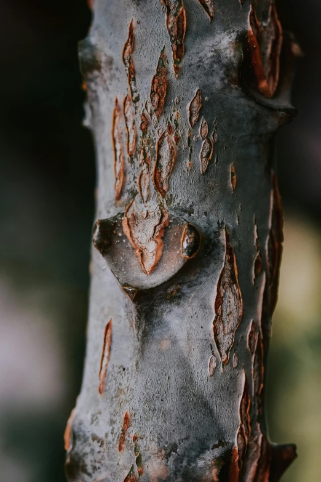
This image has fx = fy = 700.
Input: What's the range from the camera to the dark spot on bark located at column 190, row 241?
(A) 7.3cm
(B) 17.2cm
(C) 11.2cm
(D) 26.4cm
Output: (C)
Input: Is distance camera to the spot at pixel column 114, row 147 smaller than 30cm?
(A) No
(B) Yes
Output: (B)
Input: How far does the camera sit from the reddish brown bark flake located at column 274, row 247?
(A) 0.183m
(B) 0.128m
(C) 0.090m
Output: (B)
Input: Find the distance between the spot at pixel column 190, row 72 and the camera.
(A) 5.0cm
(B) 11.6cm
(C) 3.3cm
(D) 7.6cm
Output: (B)
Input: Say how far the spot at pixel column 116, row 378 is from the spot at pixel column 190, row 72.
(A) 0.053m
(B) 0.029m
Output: (A)
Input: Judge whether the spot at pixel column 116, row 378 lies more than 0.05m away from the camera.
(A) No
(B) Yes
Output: (B)
